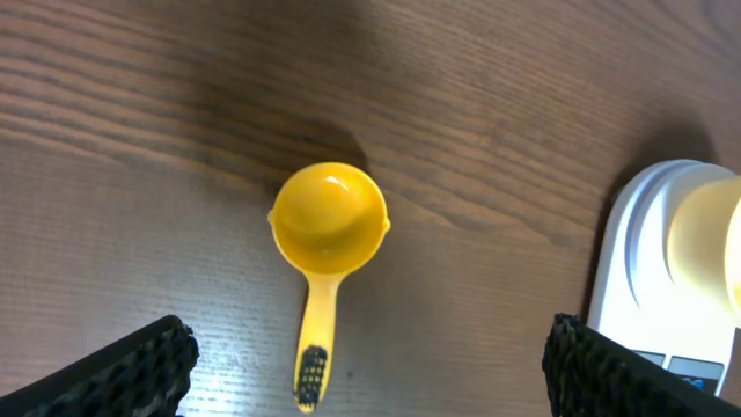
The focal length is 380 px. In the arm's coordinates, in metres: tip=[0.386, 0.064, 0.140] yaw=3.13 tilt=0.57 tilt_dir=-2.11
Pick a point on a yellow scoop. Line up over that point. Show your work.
Yellow scoop: at (328, 219)
Going straight down, the gripper lands at: (304, 274)
Error right in the image ≈ 0.017 m
Error up in the image ≈ 0.031 m
Image right, in the arm's axes = (cos(yaw), sin(yaw)) = (cos(3.13), sin(3.13)) = (-1.000, 0.012)
Image up, in the arm's axes = (-sin(yaw), cos(yaw)) = (-0.012, -1.000)
Move = error right × image right + error up × image up = 0.017 × (-1.000, 0.012) + 0.031 × (-0.012, -1.000) = (-0.017, -0.031) m
New position = tip + move = (0.386, 0.064) + (-0.017, -0.031) = (0.369, 0.033) m
Length of the move = √((-0.017)² + (-0.031)²) = 0.035 m
Lined up before the move (within 0.02 m)? 0.035 ≥ 0.02, so no
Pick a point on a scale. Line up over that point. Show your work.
Scale: at (652, 319)
Going straight down, the gripper lands at: (304, 274)
Error right in the image ≈ 0.272 m
Error up in the image ≈ -0.045 m
Image right, in the arm's axes = (cos(yaw), sin(yaw)) = (cos(3.13), sin(3.13)) = (-1.000, 0.012)
Image up, in the arm's axes = (-sin(yaw), cos(yaw)) = (-0.012, -1.000)
Move = error right × image right + error up × image up = 0.272 × (-1.000, 0.012) + (-0.045) × (-0.012, -1.000) = (-0.271, 0.048) m
New position = tip + move = (0.386, 0.064) + (-0.271, 0.048) = (0.115, 0.112) m
Length of the move = √((-0.271)² + 0.048²) = 0.275 m
Lined up before the move (within 0.02 m)? 0.275 ≥ 0.02, so no
